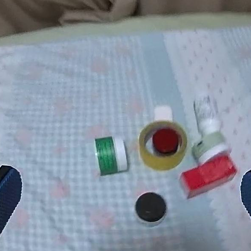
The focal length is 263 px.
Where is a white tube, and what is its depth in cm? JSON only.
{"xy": [209, 124], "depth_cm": 52.6}
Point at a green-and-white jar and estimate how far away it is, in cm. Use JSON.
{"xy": [110, 155], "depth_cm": 46.1}
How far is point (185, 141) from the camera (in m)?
0.506
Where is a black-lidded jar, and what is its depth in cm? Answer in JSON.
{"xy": [150, 208], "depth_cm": 41.0}
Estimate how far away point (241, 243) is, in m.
0.384
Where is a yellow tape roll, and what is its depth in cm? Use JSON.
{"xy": [162, 164], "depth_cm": 49.2}
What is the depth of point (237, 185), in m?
0.464
